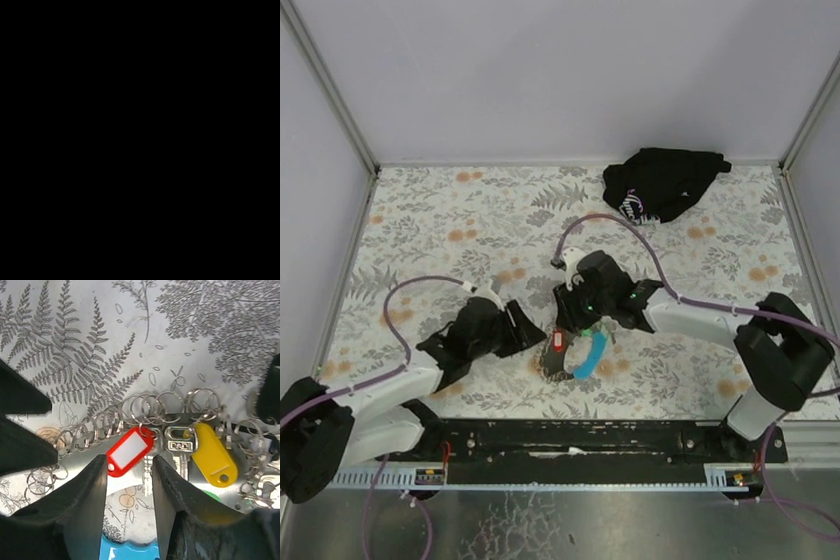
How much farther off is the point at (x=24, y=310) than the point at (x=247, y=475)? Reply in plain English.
From the viewpoint, the point at (x=24, y=310) is farther than the point at (x=247, y=475) by approximately 3.9cm.
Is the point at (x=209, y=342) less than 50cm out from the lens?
Yep
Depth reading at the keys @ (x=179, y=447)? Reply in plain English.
The keys @ (x=179, y=447) is at a depth of 19.8cm.
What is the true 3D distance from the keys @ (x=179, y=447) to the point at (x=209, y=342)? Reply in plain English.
The distance from the keys @ (x=179, y=447) to the point at (x=209, y=342) is 7.6cm.
